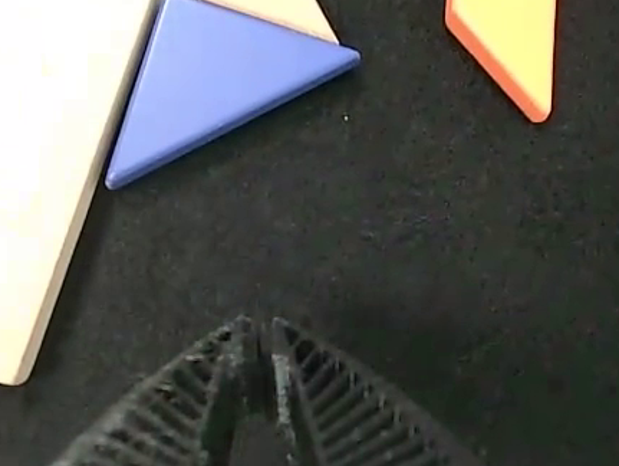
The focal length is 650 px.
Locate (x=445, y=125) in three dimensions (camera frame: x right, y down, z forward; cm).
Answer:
(3.4, -2.7, 16.4)

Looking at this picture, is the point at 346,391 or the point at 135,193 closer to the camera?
the point at 346,391

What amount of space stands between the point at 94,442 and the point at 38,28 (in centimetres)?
10.8

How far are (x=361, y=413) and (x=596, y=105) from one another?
109 millimetres

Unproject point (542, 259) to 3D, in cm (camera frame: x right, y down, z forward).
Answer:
(5.8, 0.7, 16.2)

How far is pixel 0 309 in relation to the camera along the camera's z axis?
0.149 m

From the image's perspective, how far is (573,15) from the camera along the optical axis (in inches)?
6.65

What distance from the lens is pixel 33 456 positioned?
15.0 centimetres

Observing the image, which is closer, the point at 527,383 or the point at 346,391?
the point at 346,391

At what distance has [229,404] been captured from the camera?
0.113 metres

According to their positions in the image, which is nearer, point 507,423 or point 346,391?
point 346,391

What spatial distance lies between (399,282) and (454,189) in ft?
0.089

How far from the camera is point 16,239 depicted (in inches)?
5.99

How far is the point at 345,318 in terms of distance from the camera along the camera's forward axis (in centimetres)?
15.7

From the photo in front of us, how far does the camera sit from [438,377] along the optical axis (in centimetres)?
15.7

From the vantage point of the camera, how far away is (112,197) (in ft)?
0.512

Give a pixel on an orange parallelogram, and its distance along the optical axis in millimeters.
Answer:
(507, 2), 164 millimeters

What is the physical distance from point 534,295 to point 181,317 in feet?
0.284

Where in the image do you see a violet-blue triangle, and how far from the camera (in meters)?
(217, 79), 0.152 meters
